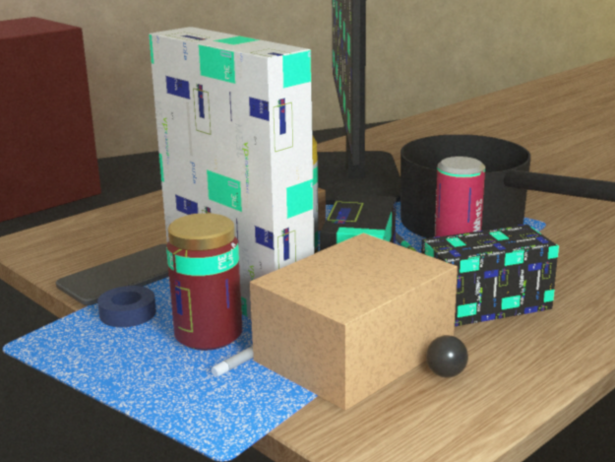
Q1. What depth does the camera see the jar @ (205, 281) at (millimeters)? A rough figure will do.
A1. Approx. 836 mm

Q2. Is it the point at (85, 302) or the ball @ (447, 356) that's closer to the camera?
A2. The ball @ (447, 356)

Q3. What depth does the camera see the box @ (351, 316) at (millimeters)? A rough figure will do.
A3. Approx. 749 mm

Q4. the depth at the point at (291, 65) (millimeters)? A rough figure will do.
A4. Approx. 816 mm

